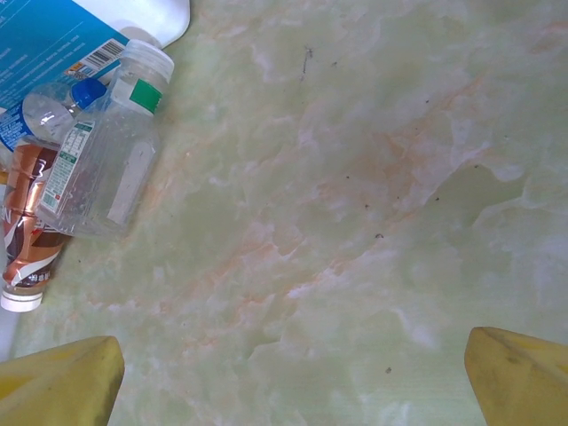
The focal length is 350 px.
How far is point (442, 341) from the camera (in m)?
0.173
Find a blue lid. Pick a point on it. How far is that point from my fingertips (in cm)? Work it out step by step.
Where the fingertips would meet: at (292, 349), depth: about 9.3 cm
Blue lid: at (87, 90), depth: about 32.1 cm
Ahead = object depth - fingertip depth = 32.1 - 9.3 = 22.8 cm
Right of the fingertips: about -18.8 cm
Down from the fingertips: about -15.1 cm
Straight-line distance = sqrt(ahead^2 + right^2 + down^2) = sqrt(22.8^2 + (-18.8)^2 + (-15.1)^2) = 33.2 cm
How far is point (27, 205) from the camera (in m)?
0.296
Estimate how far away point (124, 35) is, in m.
0.298
